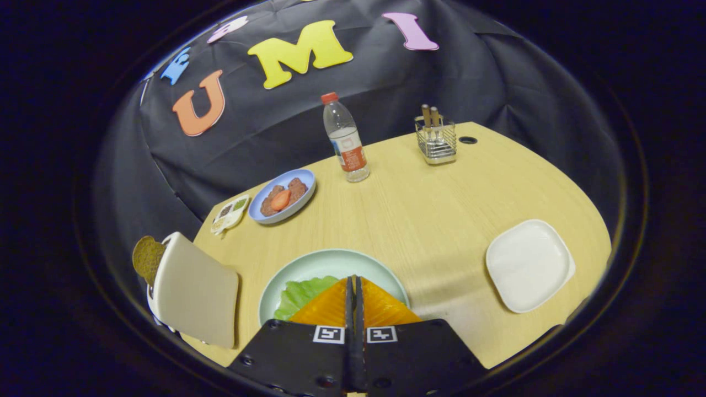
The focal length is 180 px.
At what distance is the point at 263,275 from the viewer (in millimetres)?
262

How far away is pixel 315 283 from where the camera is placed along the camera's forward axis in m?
0.202

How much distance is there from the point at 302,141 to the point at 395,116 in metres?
0.383

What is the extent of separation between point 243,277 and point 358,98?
2.335 feet

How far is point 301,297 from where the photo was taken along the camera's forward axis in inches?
7.03

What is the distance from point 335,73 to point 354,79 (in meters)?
0.080

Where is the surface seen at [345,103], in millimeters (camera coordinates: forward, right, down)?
(560, -47, -416)

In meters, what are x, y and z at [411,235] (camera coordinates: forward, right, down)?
(0.249, 0.077, 0.056)

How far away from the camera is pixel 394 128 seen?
0.645 metres

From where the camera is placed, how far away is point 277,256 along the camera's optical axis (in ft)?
0.968

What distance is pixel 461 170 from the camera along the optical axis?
1.087 ft

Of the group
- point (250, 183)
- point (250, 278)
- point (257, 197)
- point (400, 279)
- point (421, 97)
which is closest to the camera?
point (400, 279)

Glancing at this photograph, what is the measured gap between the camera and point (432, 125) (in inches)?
11.67

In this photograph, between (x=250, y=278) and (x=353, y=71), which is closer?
(x=250, y=278)

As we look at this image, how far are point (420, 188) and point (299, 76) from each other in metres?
0.625

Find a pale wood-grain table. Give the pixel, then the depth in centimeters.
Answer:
(441,204), 27.7 centimeters

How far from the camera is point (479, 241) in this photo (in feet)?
0.638

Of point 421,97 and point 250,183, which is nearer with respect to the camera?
point 421,97
